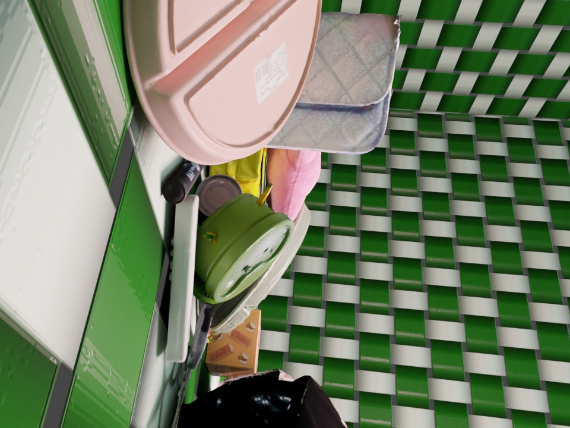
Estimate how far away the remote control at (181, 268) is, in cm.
49.5
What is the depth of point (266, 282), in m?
0.768
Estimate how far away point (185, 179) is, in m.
0.488
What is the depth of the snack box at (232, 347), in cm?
87.2
